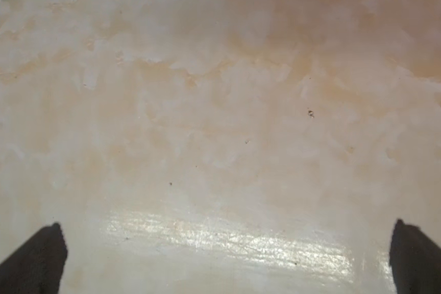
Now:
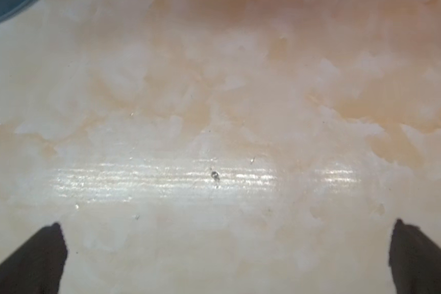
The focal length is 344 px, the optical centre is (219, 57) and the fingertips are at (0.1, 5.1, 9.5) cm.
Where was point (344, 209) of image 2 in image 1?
[415, 153]
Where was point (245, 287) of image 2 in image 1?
[326, 215]
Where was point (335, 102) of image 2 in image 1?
[409, 64]
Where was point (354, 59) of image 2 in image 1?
[425, 32]
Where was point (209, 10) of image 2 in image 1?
out of view
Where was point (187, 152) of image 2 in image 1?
[291, 93]
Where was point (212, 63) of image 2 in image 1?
[317, 28]
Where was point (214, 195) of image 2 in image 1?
[308, 130]
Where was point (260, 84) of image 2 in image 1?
[351, 46]
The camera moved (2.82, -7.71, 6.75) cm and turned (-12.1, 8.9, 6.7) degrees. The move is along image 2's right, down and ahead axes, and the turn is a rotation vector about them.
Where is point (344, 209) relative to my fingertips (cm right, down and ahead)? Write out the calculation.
Same point in image 1: (415, 153)
Lens distortion: small
With the camera's turn undone = (415, 153) rotated by (12.1, -8.9, -6.7) degrees = (350, 56)
Disparity in y = 56 - 209 = -153 px
Pixels from centre = 56 - 57 = -1 px
Depth = (focal length × move down - pixels from centre × move ahead) / disparity = (344 × (-7.71) - (-1) × 6.75) / (-153) = (-2652.24 - (-6.75)) / (-153) = -2645.49 / (-153) = 17.3 cm
Right of the camera ≈ 6.3 cm
Down from the camera ≈ 7.1 cm
Offset = (right, down, depth) - fingertips = (6.3, 7.1, 17.3) - (0.1, 5.1, 9.5) = (6.2, 2.0, 7.8) cm
Between the fingers? no
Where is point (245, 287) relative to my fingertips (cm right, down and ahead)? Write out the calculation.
Same point in image 1: (326, 215)
Lens distortion: small
With the camera's turn undone = (326, 215) rotated by (12.1, -8.9, -6.7) degrees = (276, 121)
Disparity in y = 121 - 287 = -166 px
Pixels from centre = 121 - 57 = 64 px
Depth = (focal length × move down - pixels from centre × move ahead) / disparity = (344 × (-7.71) - 64 × 6.75) / (-166) = (-2652.24 - 432) / (-166) = -3084.24 / (-166) = 18.6 cm
Right of the camera ≈ 1.4 cm
Down from the camera ≈ 11.7 cm
Offset = (right, down, depth) - fingertips = (1.4, 11.7, 18.6) - (0.1, 5.1, 9.5) = (1.3, 6.6, 9.1) cm
Between the fingers? no
